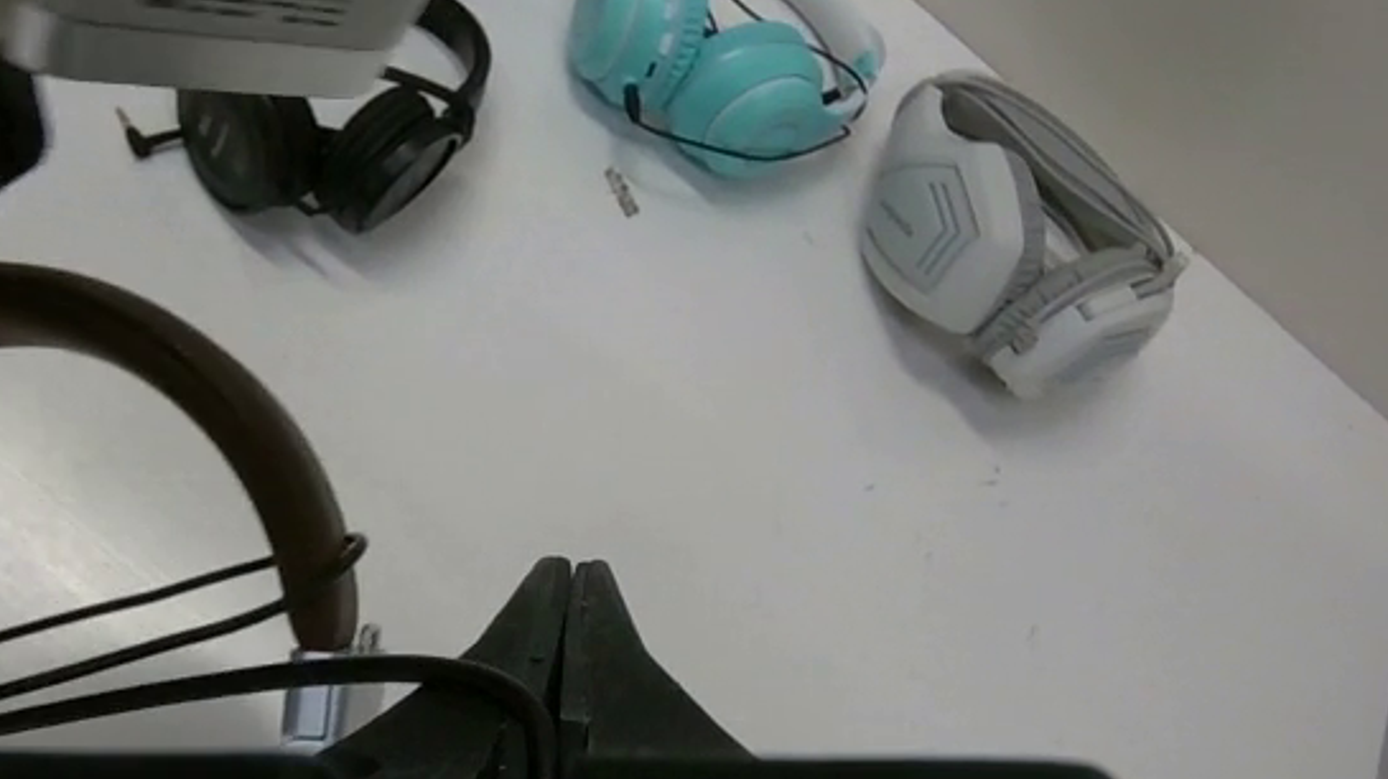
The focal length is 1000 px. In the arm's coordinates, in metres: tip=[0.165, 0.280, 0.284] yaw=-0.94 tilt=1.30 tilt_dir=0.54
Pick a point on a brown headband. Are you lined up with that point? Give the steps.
Brown headband: pixel (3, 306)
Spot straight below the gripper: (376, 769)
Gap right in the image ≈ -0.098 m
Gap up in the image ≈ 0.057 m
Image right, in the arm's axes = (cos(yaw), sin(yaw)) = (cos(-0.94), sin(-0.94)) = (0.590, -0.808)
Image up, in the arm's axes = (-sin(yaw), cos(yaw)) = (0.808, 0.590)
Move = gap right × image right + gap up × image up = -0.098 × (0.590, -0.808) + 0.057 × (0.808, 0.590) = (-0.012, 0.113) m
Target = tip + move = (0.165, 0.280) + (-0.012, 0.113) = (0.153, 0.393) m
Length of the move = √((-0.012)² + 0.113²) = 0.114 m
Lined up (within 0.02 m)? 0.114 ≥ 0.02, so no
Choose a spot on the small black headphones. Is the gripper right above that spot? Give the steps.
Small black headphones: pixel (263, 154)
Spot straight below the gripper: (376, 769)
Gap right in the image ≈ -0.076 m
Gap up in the image ≈ 0.234 m
Image right, in the arm's axes = (cos(yaw), sin(yaw)) = (cos(-0.94), sin(-0.94)) = (0.590, -0.808)
Image up, in the arm's axes = (-sin(yaw), cos(yaw)) = (0.808, 0.590)
Move = gap right × image right + gap up × image up = -0.076 × (0.590, -0.808) + 0.234 × (0.808, 0.590) = (0.144, 0.199) m
Target = tip + move = (0.165, 0.280) + (0.144, 0.199) = (0.309, 0.479) m
Length of the move = √(0.144² + 0.199²) = 0.246 m
Lined up (within 0.02 m)? 0.246 ≥ 0.02, so no
